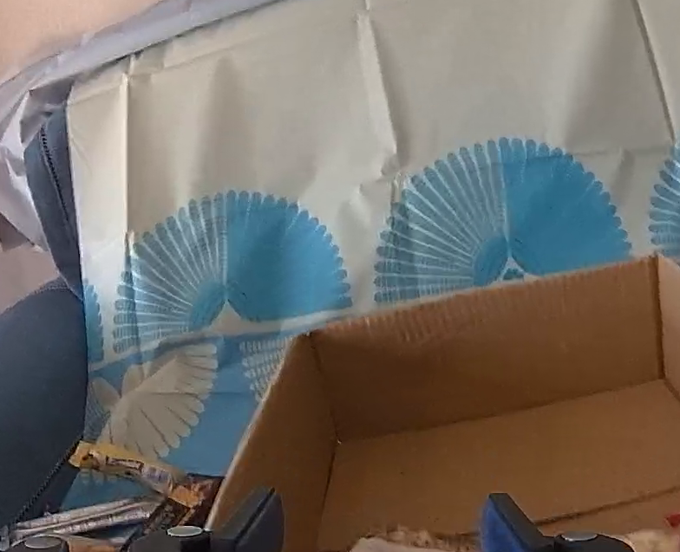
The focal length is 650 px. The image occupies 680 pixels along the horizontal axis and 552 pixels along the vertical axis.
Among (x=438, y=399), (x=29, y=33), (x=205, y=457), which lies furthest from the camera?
(x=29, y=33)

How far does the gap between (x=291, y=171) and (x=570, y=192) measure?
0.983ft

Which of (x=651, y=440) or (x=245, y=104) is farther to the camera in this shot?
(x=245, y=104)

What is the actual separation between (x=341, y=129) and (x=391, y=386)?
0.328 meters

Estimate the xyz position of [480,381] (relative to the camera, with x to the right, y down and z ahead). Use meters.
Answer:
(0.105, 0.078, 0.472)

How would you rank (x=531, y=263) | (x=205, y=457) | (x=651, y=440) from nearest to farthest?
(x=651, y=440) < (x=205, y=457) < (x=531, y=263)

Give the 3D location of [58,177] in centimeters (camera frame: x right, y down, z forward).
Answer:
(-36.4, -13.5, 78.1)

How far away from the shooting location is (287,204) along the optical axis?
70.0 centimetres

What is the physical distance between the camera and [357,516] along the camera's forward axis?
0.413 m

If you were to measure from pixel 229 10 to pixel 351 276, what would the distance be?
373 millimetres

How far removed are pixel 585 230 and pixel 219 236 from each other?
38.8 cm

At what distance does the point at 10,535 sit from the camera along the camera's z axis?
0.472m

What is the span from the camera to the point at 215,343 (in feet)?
2.142

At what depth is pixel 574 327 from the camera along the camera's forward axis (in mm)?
449

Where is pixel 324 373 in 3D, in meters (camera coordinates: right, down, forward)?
(-0.012, 0.073, 0.486)

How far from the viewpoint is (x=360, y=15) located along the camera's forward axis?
0.716 meters

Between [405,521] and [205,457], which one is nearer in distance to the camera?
[405,521]

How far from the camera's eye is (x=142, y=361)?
0.654 m

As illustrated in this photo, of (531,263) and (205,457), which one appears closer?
(205,457)

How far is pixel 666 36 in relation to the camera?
65.4 cm

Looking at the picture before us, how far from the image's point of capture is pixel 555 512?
0.357 meters

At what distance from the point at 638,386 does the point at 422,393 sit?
0.168 meters

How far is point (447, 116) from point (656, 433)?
0.411 metres
